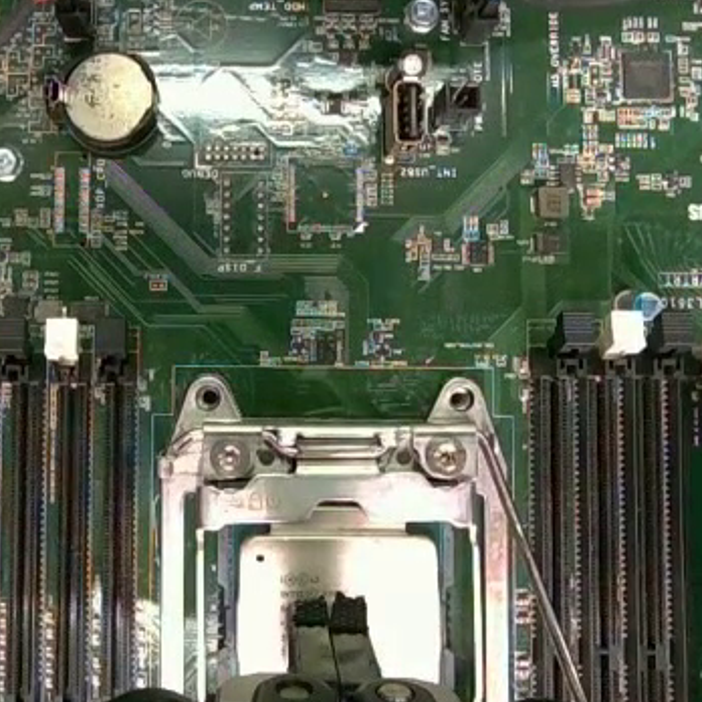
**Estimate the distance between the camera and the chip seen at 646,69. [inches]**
7.2 in.

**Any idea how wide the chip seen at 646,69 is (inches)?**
0.5 in.

